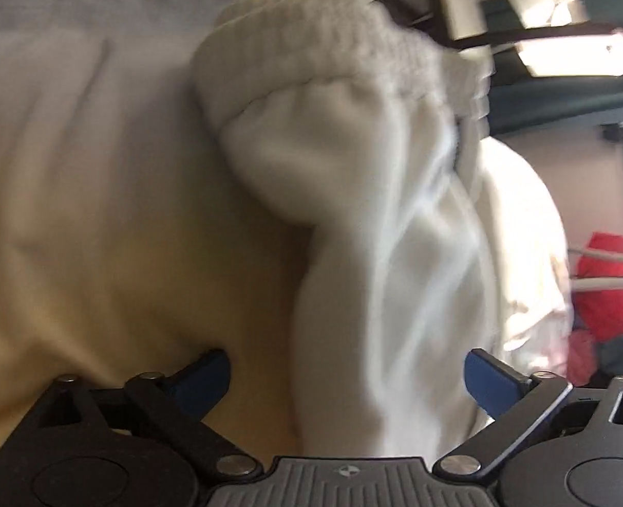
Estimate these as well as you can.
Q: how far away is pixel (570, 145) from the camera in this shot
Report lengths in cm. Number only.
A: 143.6
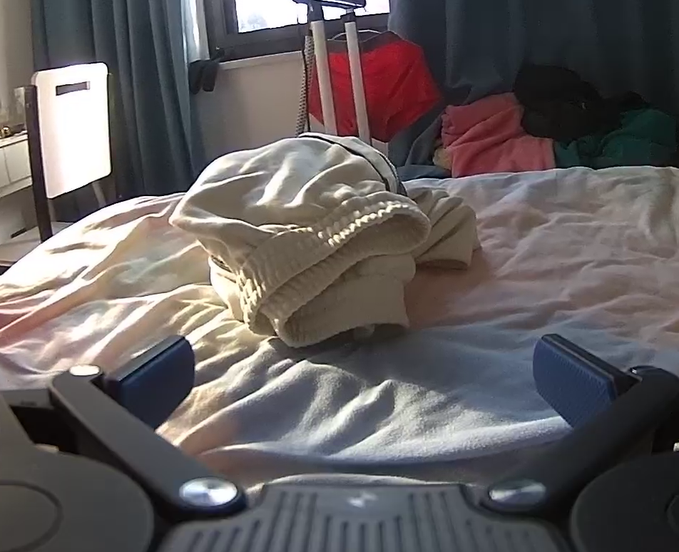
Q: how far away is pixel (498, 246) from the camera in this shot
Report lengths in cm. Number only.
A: 55.6
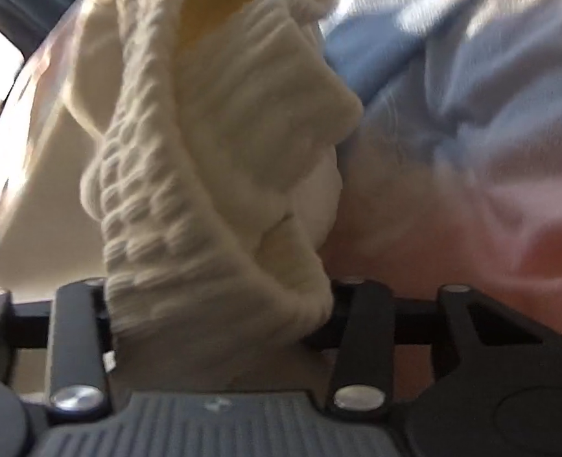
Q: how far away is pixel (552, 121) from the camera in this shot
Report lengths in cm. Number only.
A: 15.5
